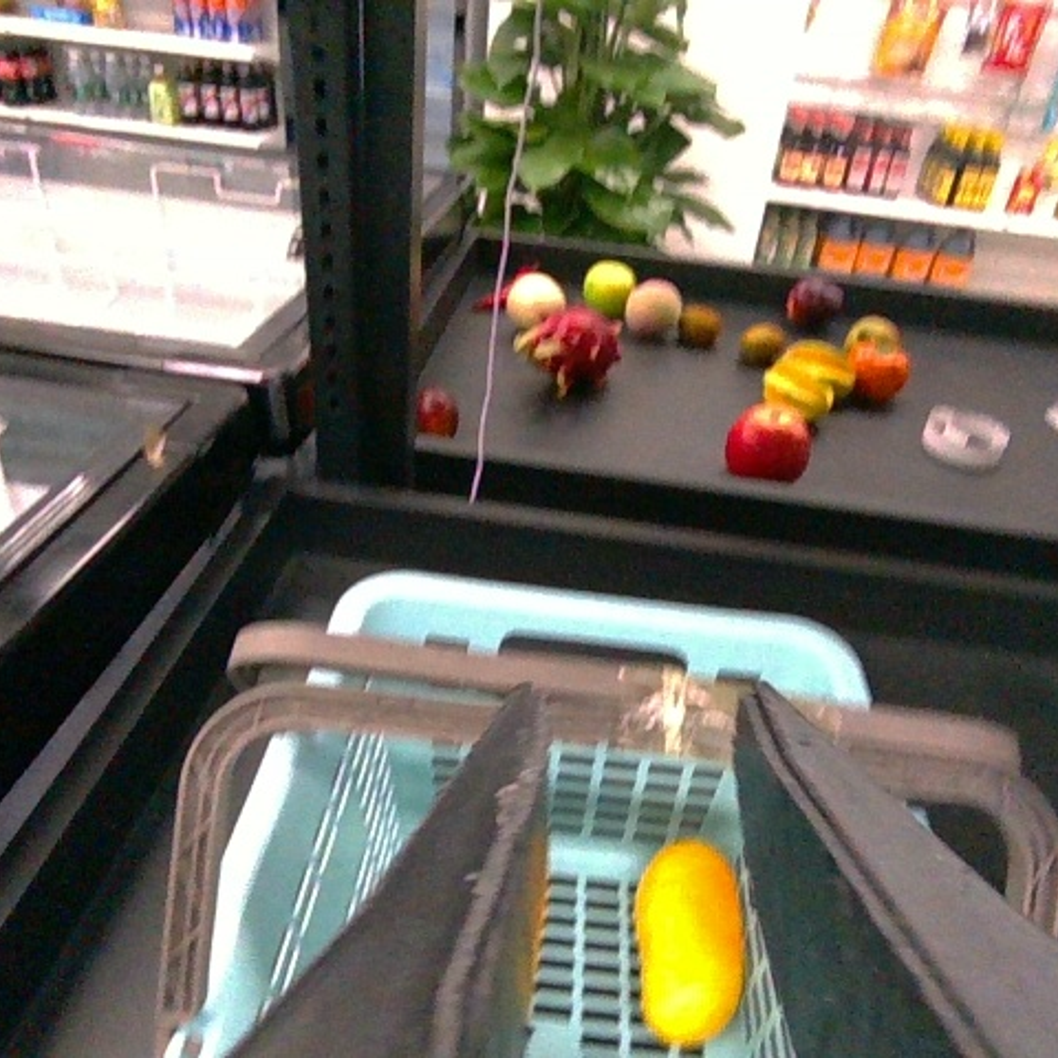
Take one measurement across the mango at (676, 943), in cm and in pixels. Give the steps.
Real size ≈ 6.0 cm
Opposite edges: (638, 945), (744, 940)
Size in the image = √((744 - 638)² + (945 - 940)²) = 106 px
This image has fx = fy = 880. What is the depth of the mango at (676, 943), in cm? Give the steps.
Depth = focal length × real size / size in the image = 880 × 6.0 / 106 = 49.8 cm
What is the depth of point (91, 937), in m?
0.50
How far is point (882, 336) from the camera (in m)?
1.30
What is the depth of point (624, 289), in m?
1.39
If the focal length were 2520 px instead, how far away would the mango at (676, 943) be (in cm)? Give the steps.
Depth = focal length × real size / size in the image = 2520 × 6.0 / 106 = 142.6 cm
